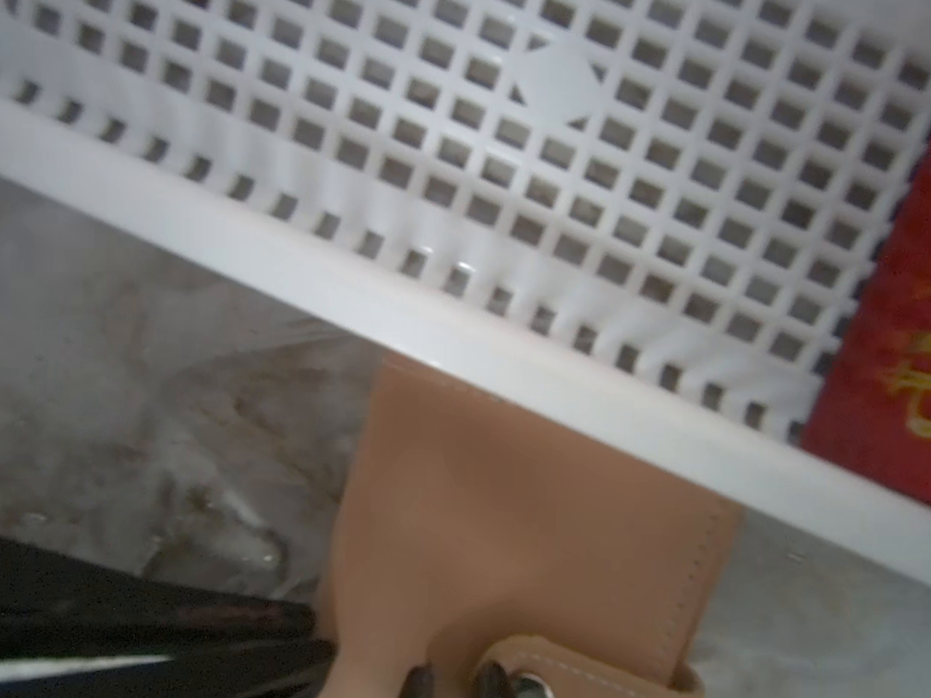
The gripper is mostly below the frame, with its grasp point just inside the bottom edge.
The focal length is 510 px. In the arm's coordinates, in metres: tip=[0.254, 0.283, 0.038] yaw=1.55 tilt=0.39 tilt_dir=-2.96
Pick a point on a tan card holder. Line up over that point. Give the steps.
Tan card holder: at (519, 548)
Where the gripper would land: (461, 675)
Error right in the image ~ 0.011 m
Error up in the image ~ 0.025 m
Image right, in the arm's axes = (cos(yaw), sin(yaw)) = (cos(1.55), sin(1.55)) = (0.021, 1.000)
Image up, in the arm's axes = (-sin(yaw), cos(yaw)) = (-1.000, 0.021)
Move = error right * image right + error up * image up = 0.011 * (0.021, 1.000) + 0.025 * (-1.000, 0.021) = (-0.025, 0.012) m
Target = tip + move = (0.254, 0.283) + (-0.025, 0.012) = (0.229, 0.295) m
Length of the move = sqrt((-0.025)**2 + 0.012**2) = 0.028 m
Lined up already (within 0.02 m)? 0.028 >= 0.02, so no
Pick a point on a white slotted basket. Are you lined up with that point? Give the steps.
White slotted basket: at (523, 163)
Where the gripper would land: (461, 675)
Error right in the image ~ 0.011 m
Error up in the image ~ 0.095 m
Image right, in the arm's axes = (cos(yaw), sin(yaw)) = (cos(1.55), sin(1.55)) = (0.021, 1.000)
Image up, in the arm's axes = (-sin(yaw), cos(yaw)) = (-1.000, 0.021)
Move = error right * image right + error up * image up = 0.011 * (0.021, 1.000) + 0.095 * (-1.000, 0.021) = (-0.095, 0.013) m
Target = tip + move = (0.254, 0.283) + (-0.095, 0.013) = (0.159, 0.296) m
Length of the move = sqrt((-0.095)**2 + 0.013**2) = 0.096 m
Lined up (within 0.02 m)? 0.096 >= 0.02, so no
